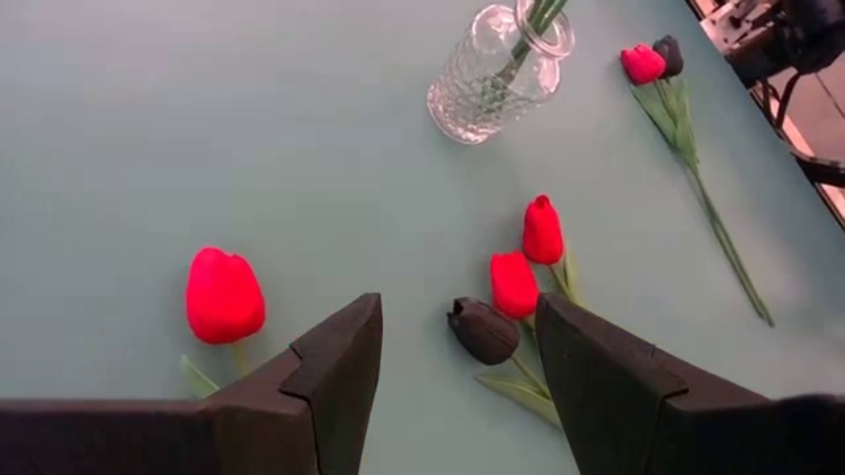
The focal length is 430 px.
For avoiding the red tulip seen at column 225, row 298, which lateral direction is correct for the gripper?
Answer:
right
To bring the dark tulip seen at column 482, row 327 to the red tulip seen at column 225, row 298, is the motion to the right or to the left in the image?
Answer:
left
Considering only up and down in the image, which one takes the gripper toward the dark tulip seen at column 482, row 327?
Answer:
down
